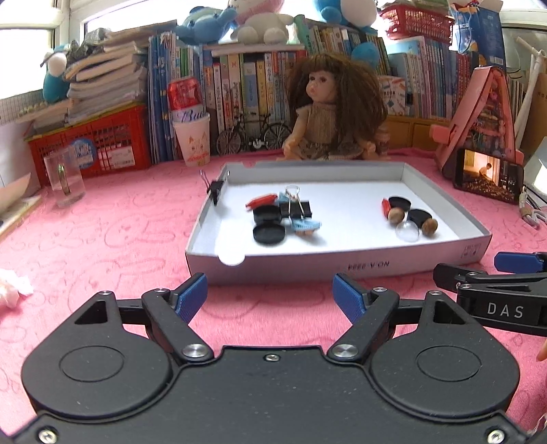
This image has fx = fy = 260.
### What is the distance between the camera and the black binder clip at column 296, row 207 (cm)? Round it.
It's about 28cm away.

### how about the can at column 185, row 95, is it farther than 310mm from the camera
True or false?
true

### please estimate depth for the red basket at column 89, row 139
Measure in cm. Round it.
47cm or so.

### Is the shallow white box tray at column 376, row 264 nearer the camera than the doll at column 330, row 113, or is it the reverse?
The nearer one is the shallow white box tray.

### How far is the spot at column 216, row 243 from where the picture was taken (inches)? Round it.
Roughly 10in.

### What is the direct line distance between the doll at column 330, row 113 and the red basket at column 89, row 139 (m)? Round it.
Approximately 0.55m.

